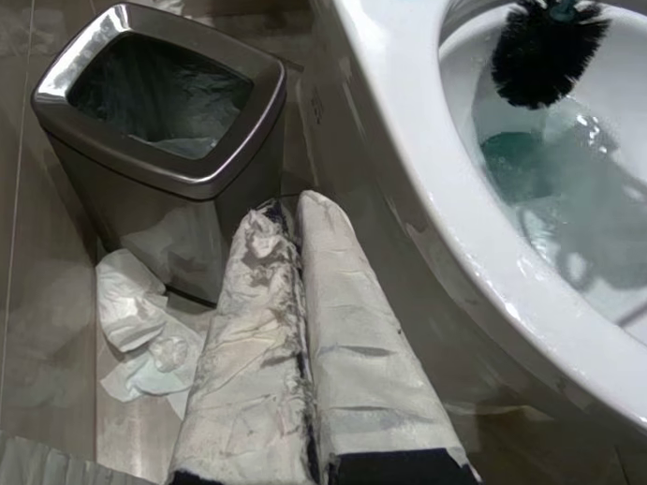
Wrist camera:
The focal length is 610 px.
Question: Judge whether the surface at 508,318 lies more than 900 mm away from the camera.
(A) Yes (B) No
Answer: (B) No

Question: Report the depth value at the surface at 149,442.
(A) 688 mm (B) 443 mm (C) 1665 mm (D) 1070 mm
Answer: (A) 688 mm

Question: Can you measure the surface at 216,7 to the surface at 149,442?
(A) 741 mm (B) 505 mm
Answer: (A) 741 mm

